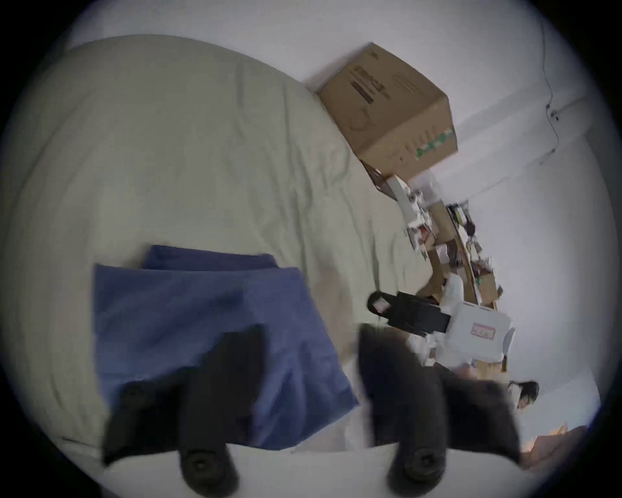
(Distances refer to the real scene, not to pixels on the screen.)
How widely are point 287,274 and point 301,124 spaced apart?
477 millimetres

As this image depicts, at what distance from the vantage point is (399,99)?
55.1 centimetres

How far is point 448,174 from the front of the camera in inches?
81.33

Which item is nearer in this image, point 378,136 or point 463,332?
point 463,332

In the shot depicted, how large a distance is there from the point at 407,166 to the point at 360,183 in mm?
514

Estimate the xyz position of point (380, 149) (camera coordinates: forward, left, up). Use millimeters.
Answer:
(707, -309, 446)

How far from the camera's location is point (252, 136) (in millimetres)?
306

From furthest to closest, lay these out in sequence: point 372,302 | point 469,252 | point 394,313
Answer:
point 469,252 → point 372,302 → point 394,313

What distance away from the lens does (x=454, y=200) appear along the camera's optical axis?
2194 millimetres

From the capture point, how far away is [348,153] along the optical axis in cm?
65.1

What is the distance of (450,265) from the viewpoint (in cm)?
127.3

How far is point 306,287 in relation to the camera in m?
0.252

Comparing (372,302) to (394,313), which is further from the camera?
(372,302)

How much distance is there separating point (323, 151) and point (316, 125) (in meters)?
0.174

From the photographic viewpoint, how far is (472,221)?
229.6cm

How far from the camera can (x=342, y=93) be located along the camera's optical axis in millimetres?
745

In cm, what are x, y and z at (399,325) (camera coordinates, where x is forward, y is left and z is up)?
(22.5, -12.3, -10.5)

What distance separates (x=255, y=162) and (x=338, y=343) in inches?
12.86

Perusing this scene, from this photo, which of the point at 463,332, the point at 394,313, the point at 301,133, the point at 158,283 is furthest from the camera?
the point at 301,133

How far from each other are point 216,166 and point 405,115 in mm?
744

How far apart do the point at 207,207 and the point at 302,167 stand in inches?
9.54

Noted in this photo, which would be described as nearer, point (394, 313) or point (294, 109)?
point (394, 313)

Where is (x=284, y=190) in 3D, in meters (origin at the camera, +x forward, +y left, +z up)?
(0.310, 0.046, 0.105)
